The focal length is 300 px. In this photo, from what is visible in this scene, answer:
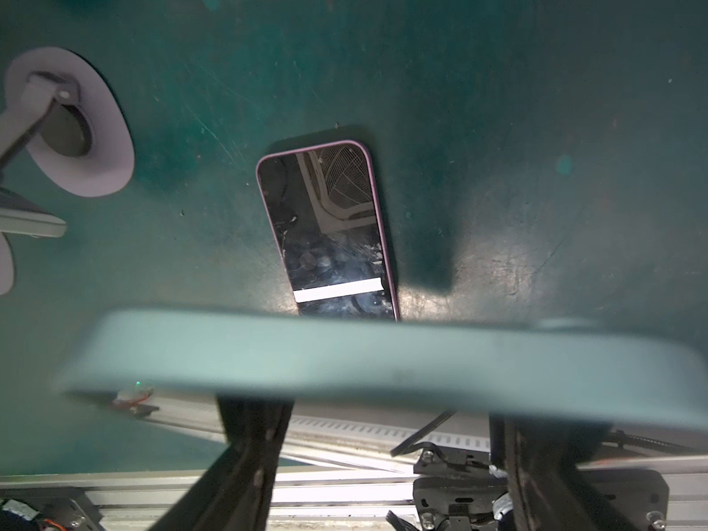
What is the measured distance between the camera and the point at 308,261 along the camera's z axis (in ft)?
0.665

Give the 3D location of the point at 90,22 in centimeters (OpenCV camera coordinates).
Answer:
(-15.0, -13.1, 18.9)

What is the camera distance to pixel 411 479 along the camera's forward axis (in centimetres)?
26.6

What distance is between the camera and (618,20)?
12.0cm

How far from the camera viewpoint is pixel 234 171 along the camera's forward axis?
0.200 meters

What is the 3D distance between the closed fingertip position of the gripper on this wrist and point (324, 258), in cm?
11.9

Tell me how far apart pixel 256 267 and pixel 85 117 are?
0.448 ft

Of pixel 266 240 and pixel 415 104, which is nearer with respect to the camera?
pixel 415 104

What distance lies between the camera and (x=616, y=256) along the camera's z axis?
0.514 feet

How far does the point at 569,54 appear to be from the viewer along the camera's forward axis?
13.0 centimetres

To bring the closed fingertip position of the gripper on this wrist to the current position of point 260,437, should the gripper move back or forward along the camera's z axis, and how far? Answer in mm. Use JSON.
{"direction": "back", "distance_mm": 21}

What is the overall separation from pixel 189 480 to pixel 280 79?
381 millimetres

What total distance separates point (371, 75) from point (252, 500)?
6.72 inches

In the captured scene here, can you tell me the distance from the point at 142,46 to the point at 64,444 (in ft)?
1.311

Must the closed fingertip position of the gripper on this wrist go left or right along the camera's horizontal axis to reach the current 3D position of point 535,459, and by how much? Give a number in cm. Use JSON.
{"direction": "right", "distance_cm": 2.8}

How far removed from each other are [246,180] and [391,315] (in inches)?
4.94

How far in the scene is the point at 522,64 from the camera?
13.6 centimetres

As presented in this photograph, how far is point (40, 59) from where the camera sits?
204 millimetres

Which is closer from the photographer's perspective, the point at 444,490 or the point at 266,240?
the point at 266,240

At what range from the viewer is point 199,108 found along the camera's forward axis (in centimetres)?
19.0

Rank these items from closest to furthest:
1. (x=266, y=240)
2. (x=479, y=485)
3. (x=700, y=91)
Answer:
(x=700, y=91), (x=266, y=240), (x=479, y=485)

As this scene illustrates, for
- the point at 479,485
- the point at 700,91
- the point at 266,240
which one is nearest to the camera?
the point at 700,91

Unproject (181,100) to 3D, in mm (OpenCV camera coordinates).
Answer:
(-102, -94, 191)

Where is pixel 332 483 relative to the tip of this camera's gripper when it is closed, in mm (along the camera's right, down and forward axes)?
(-29, 149, 201)

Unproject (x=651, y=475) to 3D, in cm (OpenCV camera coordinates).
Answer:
(22.4, 14.9, 20.0)

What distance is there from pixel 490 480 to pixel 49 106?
0.928ft

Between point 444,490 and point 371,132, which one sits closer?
point 371,132
